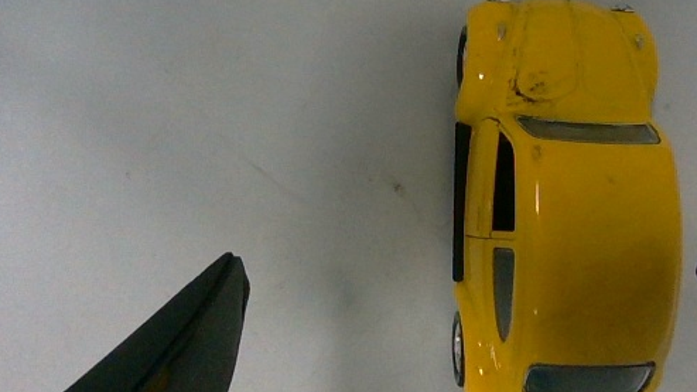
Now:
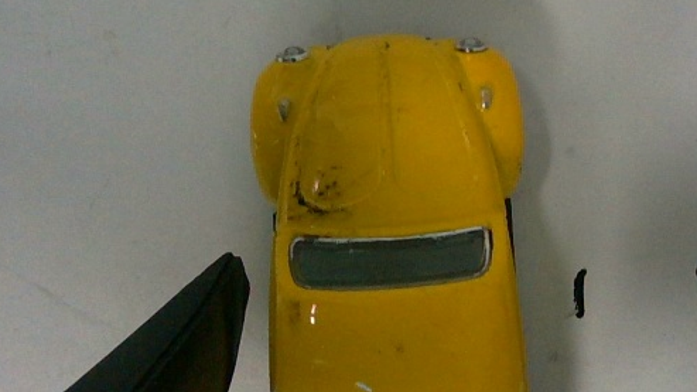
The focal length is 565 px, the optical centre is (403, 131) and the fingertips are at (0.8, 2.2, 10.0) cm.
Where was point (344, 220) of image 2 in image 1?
[549, 108]
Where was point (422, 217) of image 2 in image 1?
[603, 111]
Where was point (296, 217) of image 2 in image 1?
[513, 103]
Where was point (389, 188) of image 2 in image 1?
[581, 90]
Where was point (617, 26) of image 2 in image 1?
out of view
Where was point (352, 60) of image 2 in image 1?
[548, 4]
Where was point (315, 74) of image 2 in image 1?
[522, 11]
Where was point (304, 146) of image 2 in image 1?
[520, 56]
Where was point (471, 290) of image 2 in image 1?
[654, 150]
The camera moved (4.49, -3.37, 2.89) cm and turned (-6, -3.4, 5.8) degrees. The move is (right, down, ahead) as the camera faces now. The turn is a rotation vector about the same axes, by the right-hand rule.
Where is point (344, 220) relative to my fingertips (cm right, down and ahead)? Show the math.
In image 1: (549, 108)
Lens distortion: small
With the camera's turn undone = (549, 108) rotated by (6, 3.4, -5.8) degrees = (581, 31)
Shift in x = 581 - 344 = 237 px
Pixels from centre = 581 - 403 = 178 px
Depth = (focal length · move right - pixels from centre · move ahead) / shift = (565 · 4.49 - 178 · 2.89) / 237 = (2536.85 - 514.42) / 237 = 2022.43 / 237 = 8.5 cm
Right of the camera = (x - centre x) · depth / focal length = (344 - 403) · 8.5 / 565 = -0.9 cm
Down from the camera = (y - centre y) · depth / focal length = (220 - 131) · 8.5 / 565 = 1.3 cm
Offset = (right, down, depth) - fingertips = (-0.9, 1.3, 8.5) - (0.8, 2.2, 10.0) = (-1.7, -0.9, -1.5) cm
Would the fingertips close on that exact spot? maybe
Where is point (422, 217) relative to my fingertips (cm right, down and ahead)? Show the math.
In image 1: (603, 111)
Lens distortion: small
With the camera's turn undone = (603, 111) rotated by (6, 3.4, -5.8) degrees = (638, 28)
Shift in x = 638 - 422 = 216 px
Pixels from centre = 638 - 403 = 235 px
Depth = (focal length · move right - pixels from centre · move ahead) / shift = (565 · 4.49 - 235 · 2.89) / 216 = (2536.85 - 679.15) / 216 = 1857.7 / 216 = 8.6 cm
Right of the camera = (x - centre x) · depth / focal length = (422 - 403) · 8.6 / 565 = 0.3 cm
Down from the camera = (y - centre y) · depth / focal length = (217 - 131) · 8.6 / 565 = 1.3 cm
Offset = (right, down, depth) - fingertips = (0.3, 1.3, 8.6) - (0.8, 2.2, 10.0) = (-0.5, -0.9, -1.4) cm
Would the fingertips close on that exact spot? maybe
